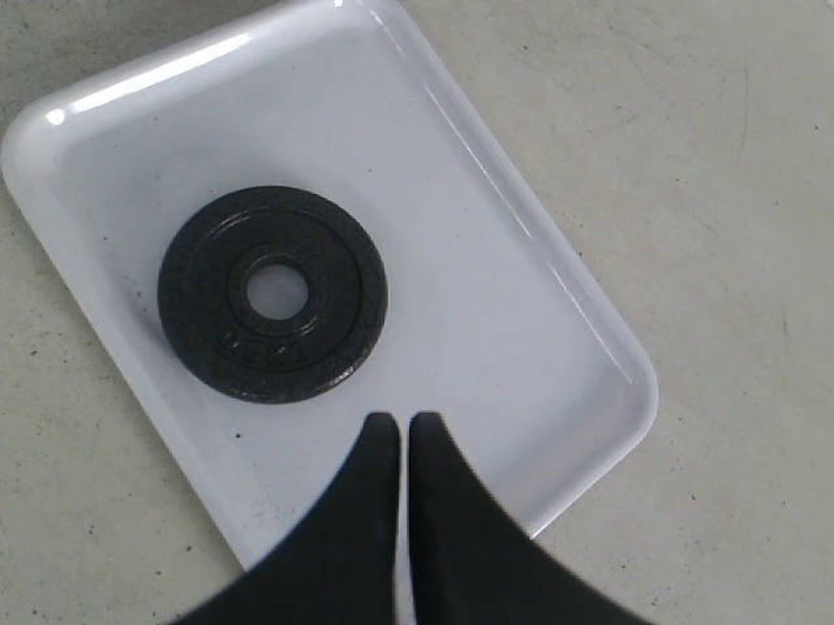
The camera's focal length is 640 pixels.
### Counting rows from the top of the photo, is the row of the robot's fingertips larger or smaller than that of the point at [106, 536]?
smaller

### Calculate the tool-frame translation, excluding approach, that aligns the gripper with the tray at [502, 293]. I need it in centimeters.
right 4.4 cm, then down 3.9 cm

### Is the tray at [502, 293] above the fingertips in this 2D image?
yes

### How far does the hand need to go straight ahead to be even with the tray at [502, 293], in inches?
7.2 in

